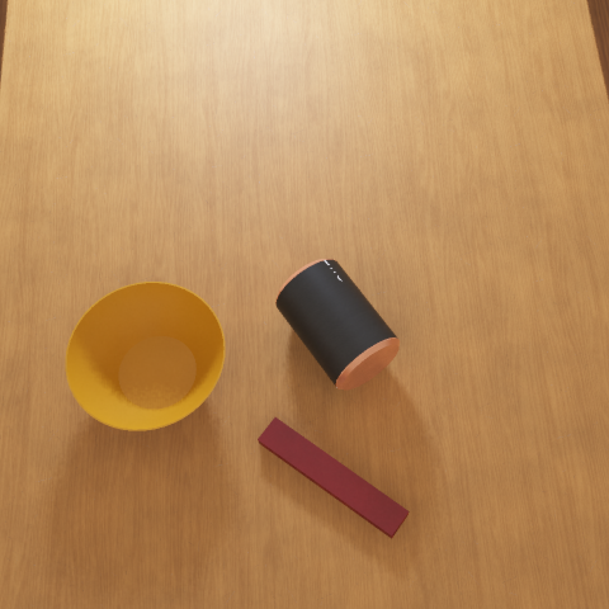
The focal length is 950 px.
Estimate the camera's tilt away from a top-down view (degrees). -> 24
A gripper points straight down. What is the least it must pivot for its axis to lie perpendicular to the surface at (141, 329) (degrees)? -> 52
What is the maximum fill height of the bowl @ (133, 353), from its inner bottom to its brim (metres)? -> 0.051
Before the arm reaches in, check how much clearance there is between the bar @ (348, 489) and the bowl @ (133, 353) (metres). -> 0.064
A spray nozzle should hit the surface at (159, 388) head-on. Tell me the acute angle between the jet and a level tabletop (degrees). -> 90
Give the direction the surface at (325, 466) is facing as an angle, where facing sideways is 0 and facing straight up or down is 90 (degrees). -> 90
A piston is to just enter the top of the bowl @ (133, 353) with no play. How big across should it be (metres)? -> 0.144
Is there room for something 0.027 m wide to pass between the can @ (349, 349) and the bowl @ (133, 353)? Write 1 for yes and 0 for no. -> 1
